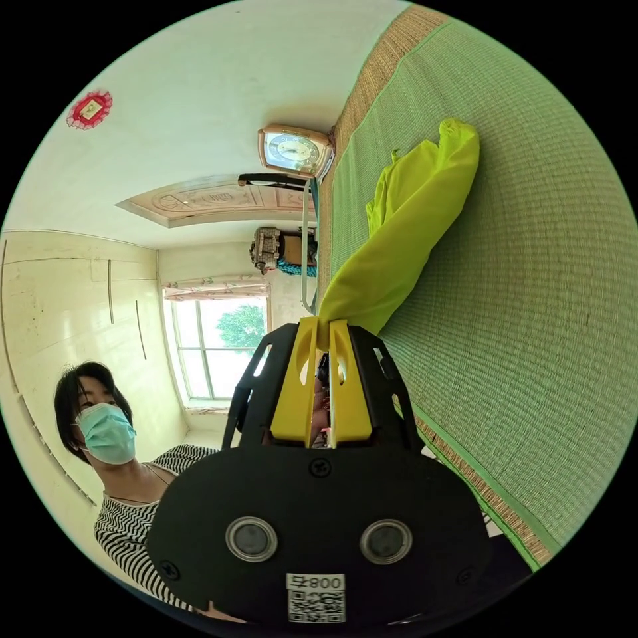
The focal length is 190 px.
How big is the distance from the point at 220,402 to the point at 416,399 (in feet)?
14.460

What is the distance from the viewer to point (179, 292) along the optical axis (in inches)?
110.18

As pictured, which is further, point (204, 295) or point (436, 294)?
point (204, 295)

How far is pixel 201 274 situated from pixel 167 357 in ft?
6.079

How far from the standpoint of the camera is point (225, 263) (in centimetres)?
282.4

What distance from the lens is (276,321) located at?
326.7 cm

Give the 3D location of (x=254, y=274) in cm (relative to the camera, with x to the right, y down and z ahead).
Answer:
(-115.0, -84.0, 295.6)

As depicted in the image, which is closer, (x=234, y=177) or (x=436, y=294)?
(x=436, y=294)

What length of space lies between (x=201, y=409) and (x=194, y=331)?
5.653 feet

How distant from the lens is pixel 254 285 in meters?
2.947

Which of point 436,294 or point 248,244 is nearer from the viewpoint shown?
point 436,294

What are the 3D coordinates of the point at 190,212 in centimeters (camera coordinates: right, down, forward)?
(-150.0, -126.6, 158.4)

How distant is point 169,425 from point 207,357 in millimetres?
1678

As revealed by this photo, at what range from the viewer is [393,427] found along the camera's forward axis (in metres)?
0.060

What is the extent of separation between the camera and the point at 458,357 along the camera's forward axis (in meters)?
0.193

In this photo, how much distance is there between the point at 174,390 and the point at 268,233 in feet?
12.089

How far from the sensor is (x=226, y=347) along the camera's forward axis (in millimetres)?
3391

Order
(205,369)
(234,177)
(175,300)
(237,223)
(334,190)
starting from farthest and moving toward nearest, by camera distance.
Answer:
(205,369) → (175,300) → (237,223) → (234,177) → (334,190)

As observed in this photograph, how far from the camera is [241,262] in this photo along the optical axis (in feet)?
9.404

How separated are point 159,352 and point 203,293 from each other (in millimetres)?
1492

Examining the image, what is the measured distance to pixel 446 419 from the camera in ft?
0.654

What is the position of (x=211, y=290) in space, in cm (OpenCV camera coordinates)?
(-192.1, -58.0, 288.4)

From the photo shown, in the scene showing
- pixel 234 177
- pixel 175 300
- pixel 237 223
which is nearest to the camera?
pixel 234 177
